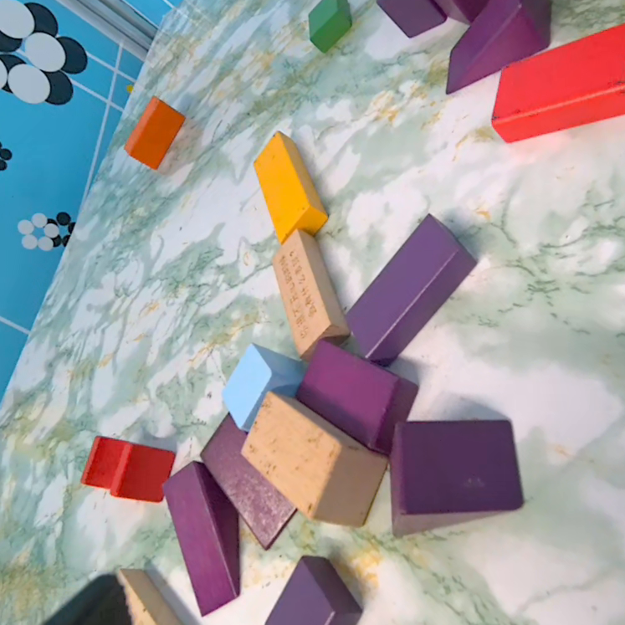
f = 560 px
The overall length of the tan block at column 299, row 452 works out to 6.1 cm.
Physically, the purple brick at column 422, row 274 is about 6.0 cm in length.
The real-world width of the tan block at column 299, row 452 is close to 3.2 cm.
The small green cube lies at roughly 38.0 cm from the camera.
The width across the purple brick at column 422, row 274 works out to 3.0 cm.
